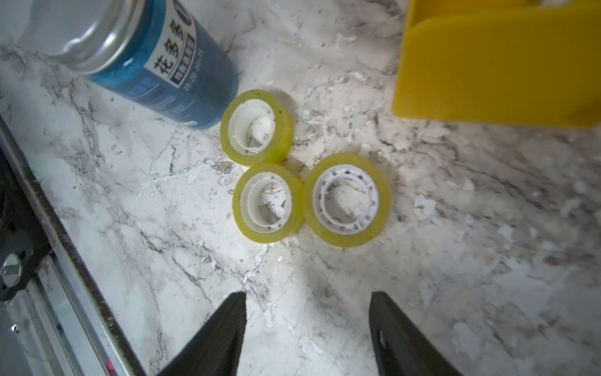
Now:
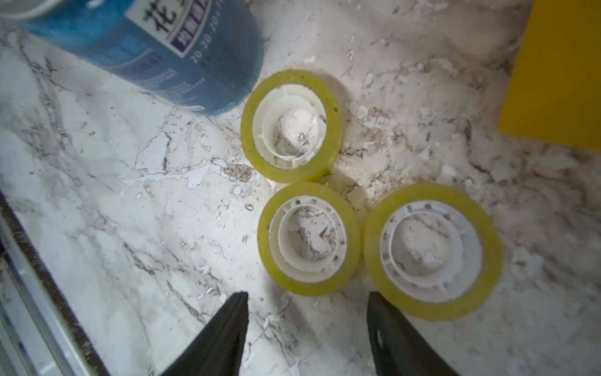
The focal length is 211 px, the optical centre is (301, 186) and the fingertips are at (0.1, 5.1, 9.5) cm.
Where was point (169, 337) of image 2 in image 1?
[173, 302]
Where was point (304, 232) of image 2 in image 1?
[270, 204]
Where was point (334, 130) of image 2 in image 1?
[279, 125]
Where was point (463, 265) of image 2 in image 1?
[372, 209]
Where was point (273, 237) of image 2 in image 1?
[244, 205]
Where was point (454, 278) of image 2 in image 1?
[366, 218]
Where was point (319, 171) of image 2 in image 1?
[273, 154]
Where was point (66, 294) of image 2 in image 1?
[95, 278]
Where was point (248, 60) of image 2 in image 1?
[225, 87]
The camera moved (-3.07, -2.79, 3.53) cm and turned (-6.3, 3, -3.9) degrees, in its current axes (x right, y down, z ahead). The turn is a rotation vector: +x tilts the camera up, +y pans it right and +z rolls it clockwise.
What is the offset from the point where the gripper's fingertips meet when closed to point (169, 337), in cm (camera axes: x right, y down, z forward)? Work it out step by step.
Match in image 1: (173, 302)
Lens distortion: small
Corrected for the turn = (173, 302) rotated by (6.3, -3, 3.9) degrees = (158, 268)
Parallax in y = 268 - 337 = -69 px
Pixels from centre = 268 - 186 = 82 px
Depth = (focal length · move down - pixels from centre · move ahead) / parallax = (211 · (-2.79) - 82 · 3.53) / (-69) = (-588.69 - 289.46) / (-69) = -878.15 / (-69) = 12.7 cm
Right of the camera ≈ -8.0 cm
Down from the camera ≈ 8.5 cm
Offset = (right, down, depth) - fingertips = (-8.0, 8.5, 12.7) - (0.1, 5.1, 9.5) = (-8.1, 3.4, 3.2) cm
Between the fingers? no
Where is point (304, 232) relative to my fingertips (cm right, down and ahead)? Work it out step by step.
Match in image 1: (270, 204)
Lens distortion: small
Corrected for the turn = (270, 204) rotated by (6.3, -3, 3.9) degrees = (258, 178)
Parallax in y = 178 - 232 = -54 px
Pixels from centre = 178 - 186 = -8 px
Depth = (focal length · move down - pixels from centre · move ahead) / parallax = (211 · (-2.79) - (-8) · 3.53) / (-54) = (-588.69 - (-28.24)) / (-54) = -560.45 / (-54) = 10.4 cm
Right of the camera ≈ 0.1 cm
Down from the camera ≈ 2.1 cm
Offset = (right, down, depth) - fingertips = (0.1, 2.1, 10.4) - (0.1, 5.1, 9.5) = (0.0, -3.0, 0.9) cm
Between the fingers? no
